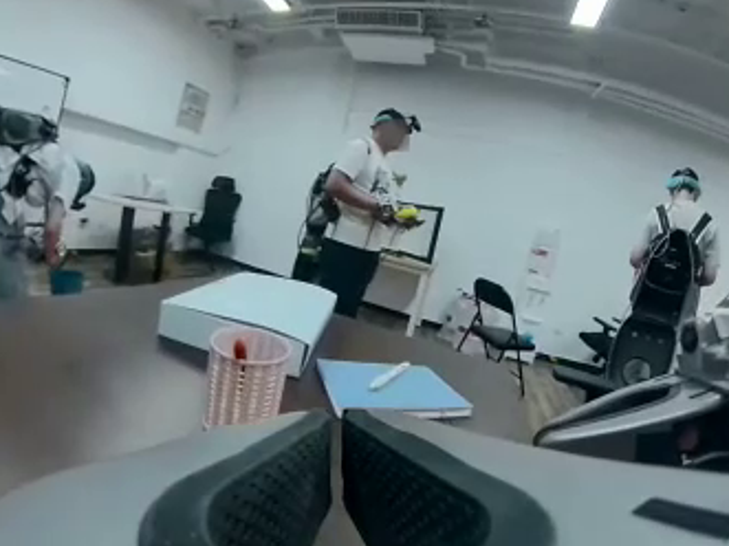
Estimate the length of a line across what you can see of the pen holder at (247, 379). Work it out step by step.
True size ≈ 7.9 cm
Edge pixels: (207, 374), (286, 380)
Apparent size = √((286 − 207)² + (380 − 374)²) = 79 px
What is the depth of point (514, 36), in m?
2.879
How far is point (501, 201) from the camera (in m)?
3.197
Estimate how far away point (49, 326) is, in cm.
39.9
